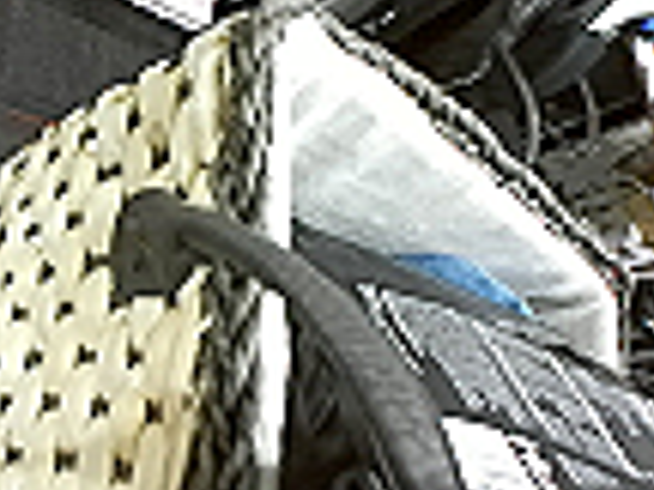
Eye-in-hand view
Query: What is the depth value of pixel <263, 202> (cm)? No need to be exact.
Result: 15cm.
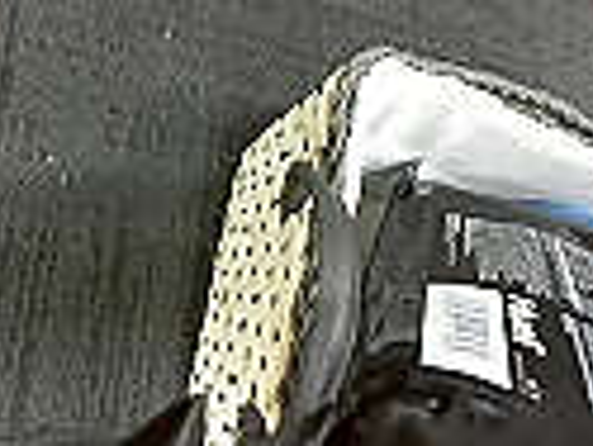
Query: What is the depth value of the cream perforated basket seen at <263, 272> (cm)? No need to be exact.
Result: 23cm.
